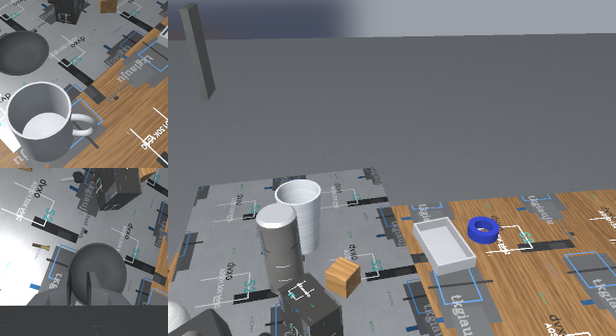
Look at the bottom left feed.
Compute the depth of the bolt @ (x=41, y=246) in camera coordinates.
About 19.9 centimetres from the camera.

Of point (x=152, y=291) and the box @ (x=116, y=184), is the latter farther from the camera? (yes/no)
No

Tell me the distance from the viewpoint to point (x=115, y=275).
Point (x=115, y=275) sits about 23.5 centimetres away.

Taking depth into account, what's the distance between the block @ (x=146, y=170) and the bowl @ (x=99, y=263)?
About 20.5 centimetres apart.

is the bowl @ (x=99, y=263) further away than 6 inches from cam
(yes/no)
Yes

